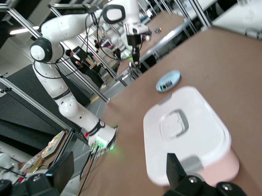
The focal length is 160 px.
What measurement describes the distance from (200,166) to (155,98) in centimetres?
68.6

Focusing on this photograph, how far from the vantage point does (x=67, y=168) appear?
0.134 m

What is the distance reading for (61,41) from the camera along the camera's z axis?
799 millimetres

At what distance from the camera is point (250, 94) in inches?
22.60

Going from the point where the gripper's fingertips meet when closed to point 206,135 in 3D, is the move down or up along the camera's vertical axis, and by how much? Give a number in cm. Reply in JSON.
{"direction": "down", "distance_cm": 3.3}

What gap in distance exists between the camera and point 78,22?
2.485 feet

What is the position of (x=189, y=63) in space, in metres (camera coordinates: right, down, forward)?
(0.381, -0.230, 1.043)

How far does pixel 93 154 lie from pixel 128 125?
31.4cm

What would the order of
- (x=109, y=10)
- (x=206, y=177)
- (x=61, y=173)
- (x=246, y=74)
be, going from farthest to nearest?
(x=109, y=10)
(x=246, y=74)
(x=206, y=177)
(x=61, y=173)

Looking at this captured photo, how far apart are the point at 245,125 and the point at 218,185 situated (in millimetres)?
516

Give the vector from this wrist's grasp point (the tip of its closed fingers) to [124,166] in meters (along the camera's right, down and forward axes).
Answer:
(-0.025, 0.269, 0.600)

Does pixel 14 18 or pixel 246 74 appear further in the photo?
pixel 14 18

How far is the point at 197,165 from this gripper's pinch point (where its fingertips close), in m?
0.271

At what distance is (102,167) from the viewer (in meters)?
0.883

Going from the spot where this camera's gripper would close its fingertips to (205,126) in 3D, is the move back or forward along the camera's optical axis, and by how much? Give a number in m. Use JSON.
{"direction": "forward", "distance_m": 0.251}

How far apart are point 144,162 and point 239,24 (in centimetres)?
99.0

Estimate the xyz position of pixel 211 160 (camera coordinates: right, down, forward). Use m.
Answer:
(0.176, 0.138, 0.348)

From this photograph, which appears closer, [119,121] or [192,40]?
[119,121]

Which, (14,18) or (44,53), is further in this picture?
(14,18)

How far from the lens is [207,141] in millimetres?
381

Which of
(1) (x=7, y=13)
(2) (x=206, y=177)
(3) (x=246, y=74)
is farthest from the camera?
(1) (x=7, y=13)

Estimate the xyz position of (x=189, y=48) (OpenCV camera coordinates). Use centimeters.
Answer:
(44.5, -38.9, 121.7)

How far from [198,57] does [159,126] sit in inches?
27.23

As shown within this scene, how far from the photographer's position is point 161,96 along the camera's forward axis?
1.000m

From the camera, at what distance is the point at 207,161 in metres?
0.353

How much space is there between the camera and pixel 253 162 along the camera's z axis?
0.420 metres

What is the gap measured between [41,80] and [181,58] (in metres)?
0.945
